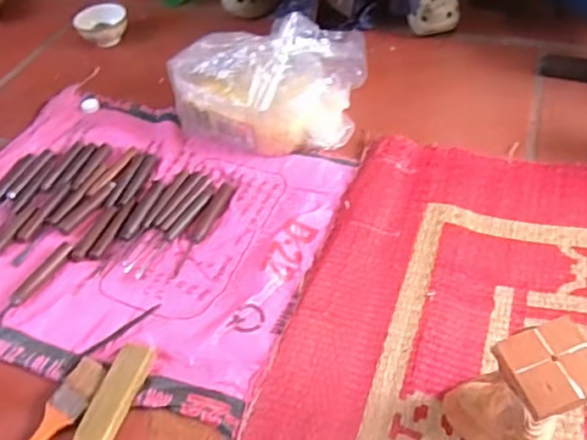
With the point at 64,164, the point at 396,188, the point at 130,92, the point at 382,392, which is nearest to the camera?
the point at 382,392

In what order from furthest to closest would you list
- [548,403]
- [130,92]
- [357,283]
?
[130,92] > [357,283] > [548,403]

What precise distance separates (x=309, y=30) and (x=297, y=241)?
0.360m

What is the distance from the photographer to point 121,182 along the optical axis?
0.919 m

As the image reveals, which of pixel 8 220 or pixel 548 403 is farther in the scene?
pixel 8 220

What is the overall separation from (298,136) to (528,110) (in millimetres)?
391

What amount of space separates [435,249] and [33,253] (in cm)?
56.6

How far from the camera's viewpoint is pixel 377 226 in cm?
81.7

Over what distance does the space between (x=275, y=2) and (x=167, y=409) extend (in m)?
0.865

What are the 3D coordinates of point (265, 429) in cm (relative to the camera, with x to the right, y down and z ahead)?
(-3.1, 22.9, 65.3)

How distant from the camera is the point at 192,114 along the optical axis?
3.140 ft

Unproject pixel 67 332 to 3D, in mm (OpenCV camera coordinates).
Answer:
(-288, 143, 759)

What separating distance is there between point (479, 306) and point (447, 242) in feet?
0.330

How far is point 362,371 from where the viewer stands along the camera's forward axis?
684mm

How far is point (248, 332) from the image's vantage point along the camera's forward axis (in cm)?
72.8

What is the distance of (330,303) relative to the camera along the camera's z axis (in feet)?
2.443

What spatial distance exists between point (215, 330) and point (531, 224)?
45.9cm

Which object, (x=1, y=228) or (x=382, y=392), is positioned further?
(x=1, y=228)

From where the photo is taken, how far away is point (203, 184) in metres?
0.913

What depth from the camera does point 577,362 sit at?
1.637ft

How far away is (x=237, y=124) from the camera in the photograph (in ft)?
3.008

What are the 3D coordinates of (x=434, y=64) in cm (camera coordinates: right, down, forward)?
(26.8, -29.4, 108.9)

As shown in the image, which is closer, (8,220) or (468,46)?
(8,220)
